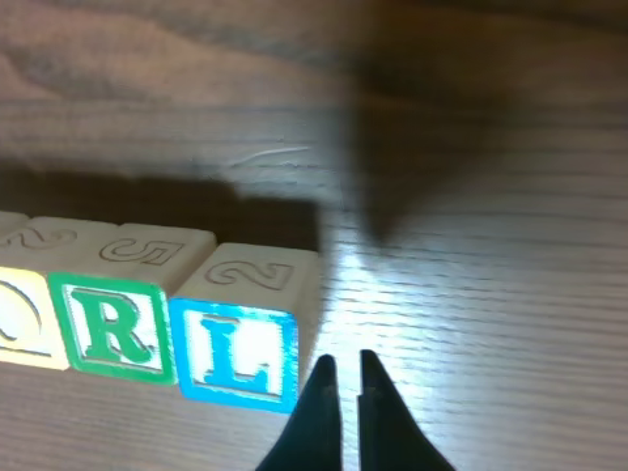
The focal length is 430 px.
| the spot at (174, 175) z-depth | 0.12 meters |
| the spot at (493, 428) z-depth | 0.13 meters |
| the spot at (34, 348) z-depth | 0.11 meters |
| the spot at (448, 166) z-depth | 0.10 meters |
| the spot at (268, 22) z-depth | 0.10 meters |
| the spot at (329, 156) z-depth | 0.11 meters |
